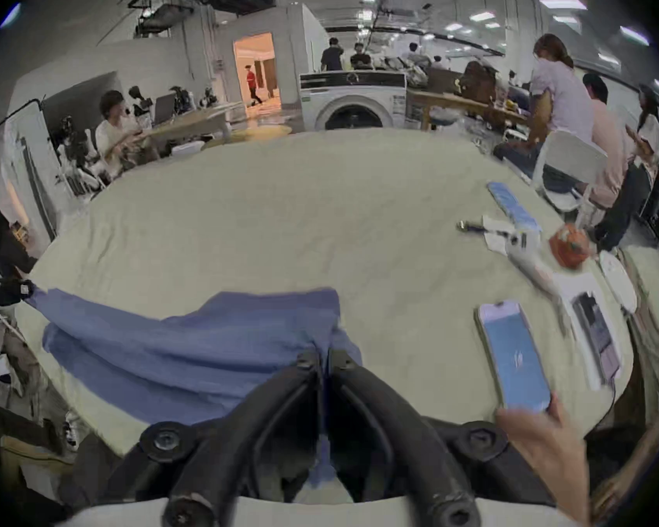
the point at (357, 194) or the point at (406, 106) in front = the point at (357, 194)
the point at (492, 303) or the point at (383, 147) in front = the point at (492, 303)
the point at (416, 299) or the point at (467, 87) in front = the point at (416, 299)
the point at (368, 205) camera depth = 0.409 meters
